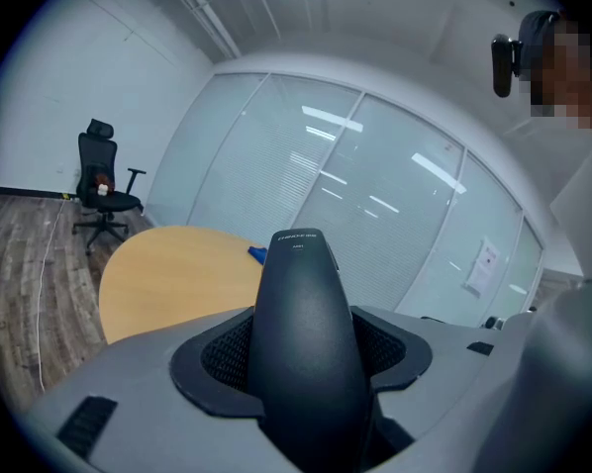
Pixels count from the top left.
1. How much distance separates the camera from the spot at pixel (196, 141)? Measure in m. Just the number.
1.393
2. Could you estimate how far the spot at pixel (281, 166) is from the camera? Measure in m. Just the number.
1.180
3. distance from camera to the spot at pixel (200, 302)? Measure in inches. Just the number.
13.8
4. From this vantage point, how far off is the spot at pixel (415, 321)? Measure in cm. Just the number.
7.0
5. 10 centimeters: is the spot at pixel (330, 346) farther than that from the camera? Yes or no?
no
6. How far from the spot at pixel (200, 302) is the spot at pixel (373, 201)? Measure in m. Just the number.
1.173
